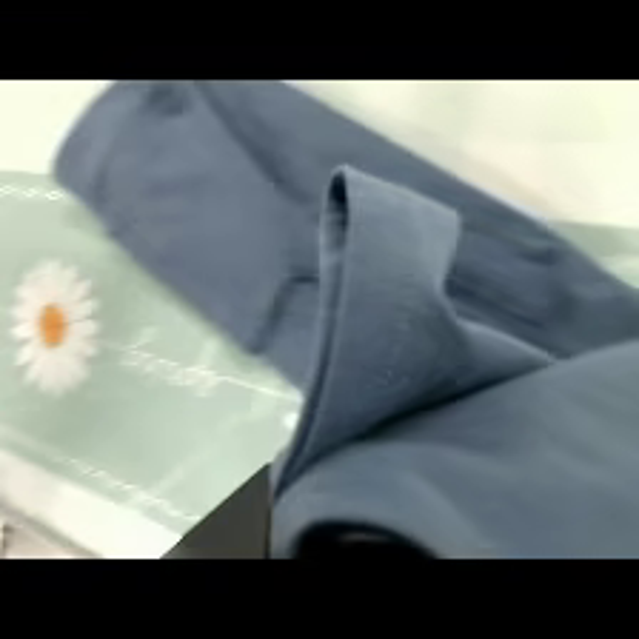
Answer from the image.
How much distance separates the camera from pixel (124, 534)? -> Approx. 55.4 cm.
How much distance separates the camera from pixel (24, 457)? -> Approx. 62.6 cm.
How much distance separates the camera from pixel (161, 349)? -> Approx. 52.3 cm.
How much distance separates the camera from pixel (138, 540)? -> Approx. 54.4 cm.
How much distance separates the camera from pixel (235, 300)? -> Approx. 47.3 cm.
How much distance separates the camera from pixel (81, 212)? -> Approx. 57.3 cm.
